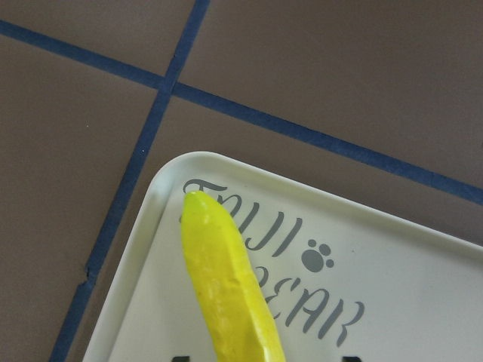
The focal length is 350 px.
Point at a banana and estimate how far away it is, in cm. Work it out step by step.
Pixel: (240, 323)
Opposite edges: (195, 290), (253, 271)
Apparent span = √((253 - 195)² + (290 - 271)²) = 61 px
True span ≈ 3.4 cm
Distance = focal length · true span / apparent span = 350 · 3.4 / 61 = 19.5 cm
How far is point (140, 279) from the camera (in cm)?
21.9
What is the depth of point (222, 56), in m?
0.238
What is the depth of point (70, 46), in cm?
24.5
